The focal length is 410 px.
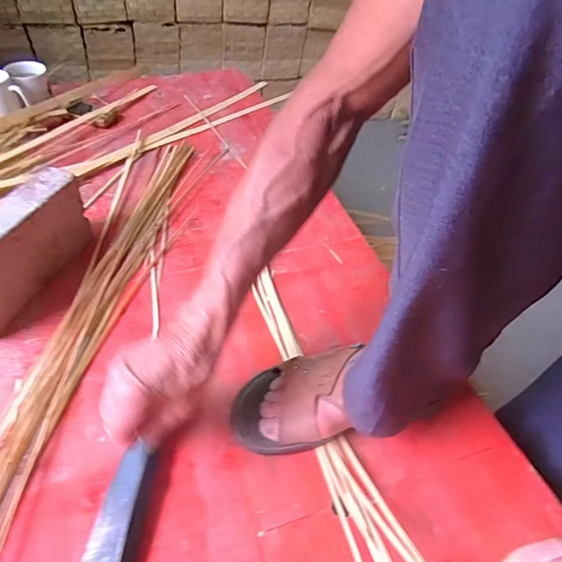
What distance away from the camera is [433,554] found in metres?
0.396

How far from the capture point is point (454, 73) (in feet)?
0.630

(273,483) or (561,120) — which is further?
(273,483)

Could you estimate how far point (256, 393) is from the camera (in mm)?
463

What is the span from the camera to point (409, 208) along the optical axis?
26.9cm

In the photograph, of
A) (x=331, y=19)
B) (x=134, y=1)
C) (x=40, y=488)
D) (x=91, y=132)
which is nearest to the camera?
(x=40, y=488)

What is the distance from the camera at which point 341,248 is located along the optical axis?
686mm

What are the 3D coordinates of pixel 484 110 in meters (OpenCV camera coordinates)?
(0.080, -0.067, 0.179)

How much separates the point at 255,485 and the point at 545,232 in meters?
0.343

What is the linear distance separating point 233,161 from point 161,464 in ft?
1.899

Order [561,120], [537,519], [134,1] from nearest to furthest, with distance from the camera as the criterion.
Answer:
[561,120] < [537,519] < [134,1]

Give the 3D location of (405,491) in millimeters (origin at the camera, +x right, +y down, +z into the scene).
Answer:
(131, 227, 438)

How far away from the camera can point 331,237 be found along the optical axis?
2.287 feet

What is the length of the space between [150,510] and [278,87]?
6.167ft

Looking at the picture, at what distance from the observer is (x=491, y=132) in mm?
184

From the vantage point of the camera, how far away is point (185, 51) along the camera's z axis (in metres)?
1.730

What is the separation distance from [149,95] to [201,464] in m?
0.843

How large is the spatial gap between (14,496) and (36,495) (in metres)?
0.019

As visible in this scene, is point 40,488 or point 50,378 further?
point 50,378

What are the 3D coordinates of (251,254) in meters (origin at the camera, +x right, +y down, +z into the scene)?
(-0.028, -0.022, 0.364)

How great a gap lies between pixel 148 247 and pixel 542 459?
23.91 inches

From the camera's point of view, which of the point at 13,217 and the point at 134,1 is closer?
the point at 13,217

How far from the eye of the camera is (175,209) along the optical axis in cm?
69.6
